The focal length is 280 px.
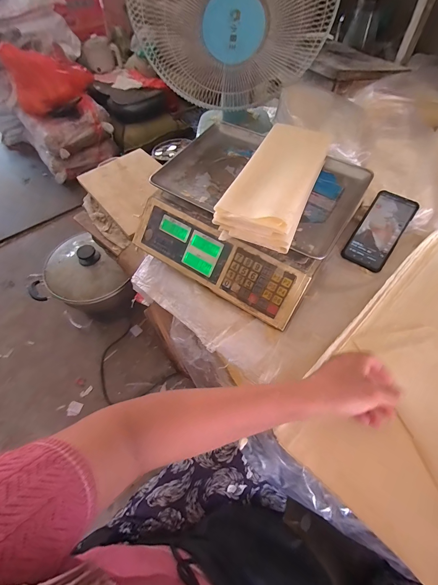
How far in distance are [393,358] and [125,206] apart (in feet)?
2.29

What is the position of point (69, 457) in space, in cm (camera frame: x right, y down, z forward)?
(-11.8, 13.0, 21.8)

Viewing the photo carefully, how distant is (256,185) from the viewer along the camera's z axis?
0.42 metres

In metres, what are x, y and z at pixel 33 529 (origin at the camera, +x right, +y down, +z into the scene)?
(-0.115, 0.146, 0.171)

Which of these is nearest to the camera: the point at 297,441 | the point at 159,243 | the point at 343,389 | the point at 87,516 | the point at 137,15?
the point at 87,516

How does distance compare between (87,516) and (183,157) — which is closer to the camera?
(87,516)

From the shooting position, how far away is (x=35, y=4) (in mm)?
1393

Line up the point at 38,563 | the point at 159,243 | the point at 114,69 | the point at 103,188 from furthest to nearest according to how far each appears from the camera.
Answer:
the point at 114,69 → the point at 103,188 → the point at 159,243 → the point at 38,563

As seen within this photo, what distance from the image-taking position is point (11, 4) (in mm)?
1313

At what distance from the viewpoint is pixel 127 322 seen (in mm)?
1044

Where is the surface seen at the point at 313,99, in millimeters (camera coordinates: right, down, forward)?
(208, -422, 607)

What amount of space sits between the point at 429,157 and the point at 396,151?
0.204 feet

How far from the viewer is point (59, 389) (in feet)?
3.10

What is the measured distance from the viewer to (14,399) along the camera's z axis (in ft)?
3.03

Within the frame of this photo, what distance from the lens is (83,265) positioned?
92.3 cm

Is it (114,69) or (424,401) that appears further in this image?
(114,69)

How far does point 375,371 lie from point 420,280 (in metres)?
0.23

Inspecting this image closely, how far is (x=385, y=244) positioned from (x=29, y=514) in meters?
0.59

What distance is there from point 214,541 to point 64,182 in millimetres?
1611

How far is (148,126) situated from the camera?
1.54m

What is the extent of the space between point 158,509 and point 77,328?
805 mm

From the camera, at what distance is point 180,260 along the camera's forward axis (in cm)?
49.9

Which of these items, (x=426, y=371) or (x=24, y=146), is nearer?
(x=426, y=371)
